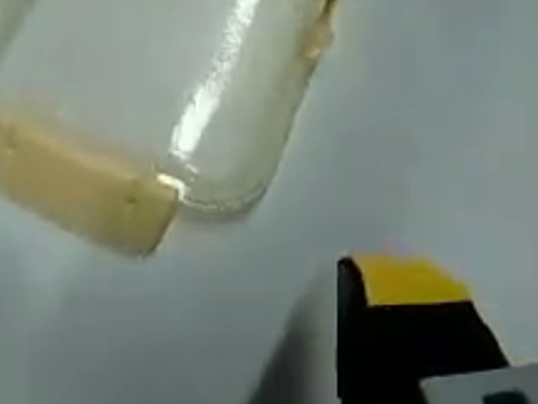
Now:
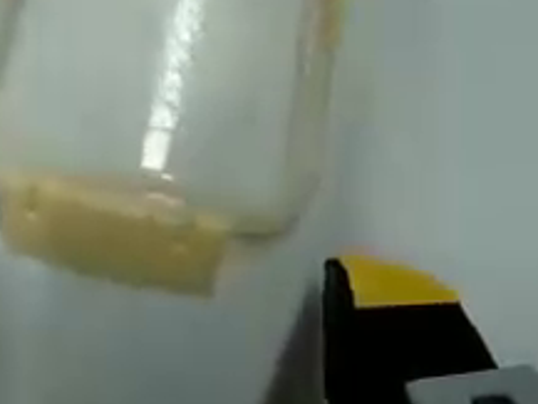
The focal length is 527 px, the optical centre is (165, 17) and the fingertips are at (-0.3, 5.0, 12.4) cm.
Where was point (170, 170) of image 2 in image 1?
[140, 136]
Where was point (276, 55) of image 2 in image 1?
[265, 60]
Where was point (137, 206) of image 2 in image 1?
[101, 160]
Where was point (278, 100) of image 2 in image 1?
[255, 95]
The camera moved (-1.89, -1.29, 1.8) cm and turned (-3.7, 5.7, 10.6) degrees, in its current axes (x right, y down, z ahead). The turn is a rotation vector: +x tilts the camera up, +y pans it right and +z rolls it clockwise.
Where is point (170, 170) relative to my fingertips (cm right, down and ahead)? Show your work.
Same point in image 1: (140, 136)
Lens distortion: small
Corrected for the turn = (140, 136) rotated by (3.7, -5.7, -10.6) degrees = (107, 109)
Shift in x = 107 - 170 = -63 px
Pixels from centre = 107 - 165 = -58 px
Depth = (focal length · move right - pixels from centre · move ahead) / shift = (527 · (-1.89) - (-58) · 1.8) / (-63) = (-996.03 - (-104.4)) / (-63) = -891.63 / (-63) = 14.2 cm
Right of the camera ≈ 0.1 cm
Down from the camera ≈ 4.3 cm
From the fingertips = (right, down, depth) - fingertips = (0.1, 4.3, 14.2) - (-0.3, 5.0, 12.4) = (0.4, -0.7, 1.8) cm
Is that point where the fingertips would close? no
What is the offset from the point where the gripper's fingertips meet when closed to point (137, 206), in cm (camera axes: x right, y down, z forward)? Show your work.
Same point in image 1: (101, 160)
Lens distortion: small
Corrected for the turn = (101, 160) rotated by (3.7, -5.7, -10.6) degrees = (73, 140)
Shift in y = 140 - 206 = -66 px
Pixels from centre = 140 - 17 = 123 px
Depth = (focal length · move down - pixels from centre · move ahead) / shift = (527 · (-1.29) - 123 · 1.8) / (-66) = (-679.83 - 221.4) / (-66) = -901.23 / (-66) = 13.7 cm
Right of the camera ≈ -0.8 cm
Down from the camera ≈ 5.2 cm
From the fingertips = (right, down, depth) - fingertips = (-0.8, 5.2, 13.7) - (-0.3, 5.0, 12.4) = (-0.5, 0.2, 1.3) cm
Is that point where the fingertips would close? maybe
